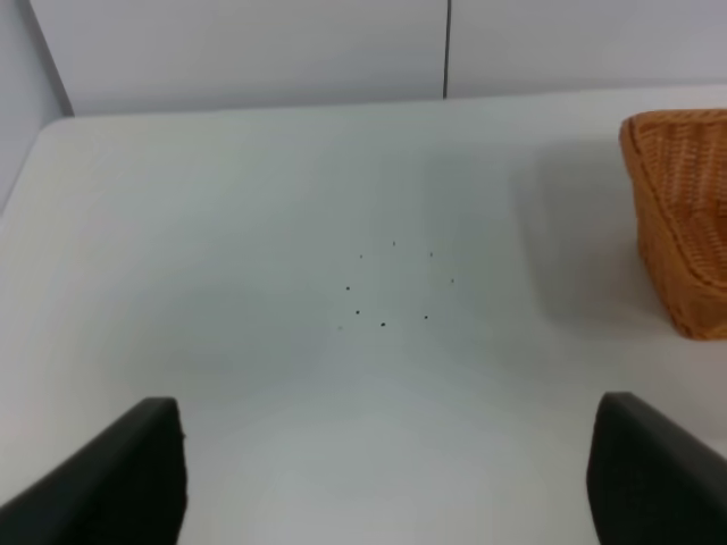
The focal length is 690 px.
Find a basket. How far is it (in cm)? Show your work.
Pixel: (682, 193)
Endpoints: (673, 110), (673, 323)
Apparent size = 323 - 110 = 213 px
Physical size ≈ 16.4 cm
Distance from the camera = focal length · physical size / apparent size = 690 · 16.4 / 213 = 53.1 cm
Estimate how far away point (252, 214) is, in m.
0.628
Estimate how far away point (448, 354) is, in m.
0.503
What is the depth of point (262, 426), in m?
0.473
